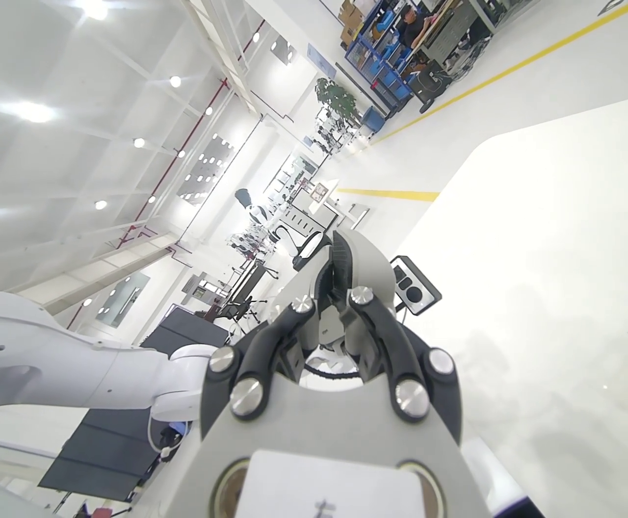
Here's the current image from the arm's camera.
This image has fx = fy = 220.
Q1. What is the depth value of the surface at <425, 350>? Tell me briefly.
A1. About 8cm.

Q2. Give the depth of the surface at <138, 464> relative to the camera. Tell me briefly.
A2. About 343cm.

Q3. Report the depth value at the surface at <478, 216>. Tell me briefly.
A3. Depth: 50cm.

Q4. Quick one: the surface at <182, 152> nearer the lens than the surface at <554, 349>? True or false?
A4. False

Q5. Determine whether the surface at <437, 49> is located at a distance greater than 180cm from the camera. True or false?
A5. True

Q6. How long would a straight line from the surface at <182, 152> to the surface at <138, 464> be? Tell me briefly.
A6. ~659cm

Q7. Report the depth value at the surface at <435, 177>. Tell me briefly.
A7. 207cm, roughly.

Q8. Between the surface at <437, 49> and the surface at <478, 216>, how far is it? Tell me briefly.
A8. About 378cm apart.

